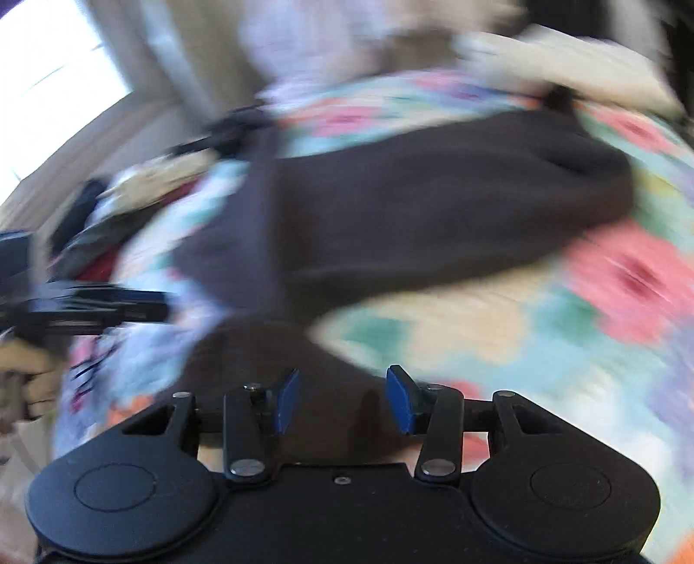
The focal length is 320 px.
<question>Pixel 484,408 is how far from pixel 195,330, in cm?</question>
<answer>34.4 cm.</answer>
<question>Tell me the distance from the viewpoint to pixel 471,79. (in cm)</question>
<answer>58.2 cm.</answer>
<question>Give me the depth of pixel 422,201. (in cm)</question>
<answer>33.8 cm.</answer>
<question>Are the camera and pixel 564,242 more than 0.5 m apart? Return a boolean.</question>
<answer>False</answer>
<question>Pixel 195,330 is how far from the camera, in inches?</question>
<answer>13.9 in.</answer>
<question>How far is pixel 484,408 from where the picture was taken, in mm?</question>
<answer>83 mm.</answer>
